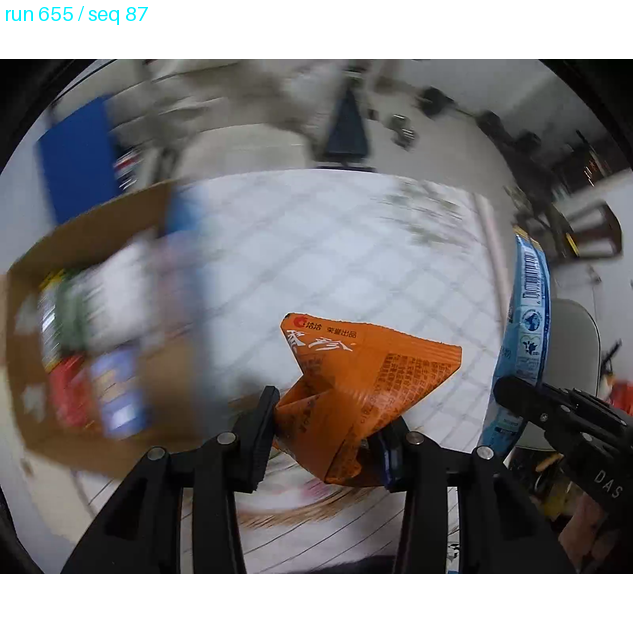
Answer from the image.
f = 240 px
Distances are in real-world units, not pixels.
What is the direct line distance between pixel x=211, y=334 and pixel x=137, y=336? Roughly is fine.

around 9 cm

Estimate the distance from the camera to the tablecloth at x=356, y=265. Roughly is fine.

around 28 cm

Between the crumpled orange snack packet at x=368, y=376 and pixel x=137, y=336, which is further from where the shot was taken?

pixel x=137, y=336

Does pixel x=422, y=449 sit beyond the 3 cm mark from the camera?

yes

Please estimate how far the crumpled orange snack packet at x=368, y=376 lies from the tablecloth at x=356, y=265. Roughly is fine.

around 23 cm

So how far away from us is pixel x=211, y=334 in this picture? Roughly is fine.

around 25 cm

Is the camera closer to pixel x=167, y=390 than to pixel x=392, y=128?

yes

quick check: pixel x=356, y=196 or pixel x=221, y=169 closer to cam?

pixel x=356, y=196

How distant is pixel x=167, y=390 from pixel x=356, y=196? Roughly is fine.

around 34 cm

